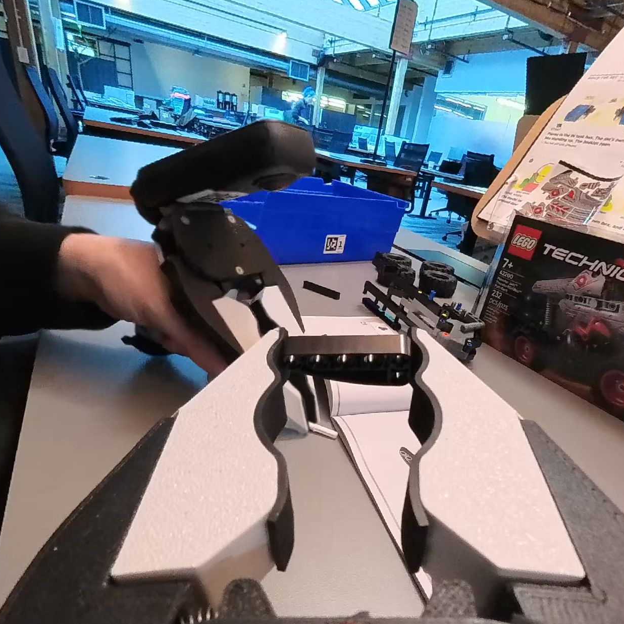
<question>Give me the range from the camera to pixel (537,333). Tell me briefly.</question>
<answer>Depth: 39.9 centimeters.</answer>
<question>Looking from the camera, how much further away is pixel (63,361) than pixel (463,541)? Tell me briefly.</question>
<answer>Just about 25.6 centimeters.</answer>
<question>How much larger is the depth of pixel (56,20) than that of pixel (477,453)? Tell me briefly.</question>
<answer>That's about 568.4 centimeters.</answer>
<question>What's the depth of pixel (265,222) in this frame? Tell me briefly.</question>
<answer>I'd say 58.0 centimeters.</answer>
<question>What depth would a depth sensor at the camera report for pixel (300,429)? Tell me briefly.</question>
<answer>26.3 centimeters, roughly.</answer>
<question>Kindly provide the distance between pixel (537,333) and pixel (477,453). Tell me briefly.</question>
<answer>It comes to 38.0 centimeters.</answer>
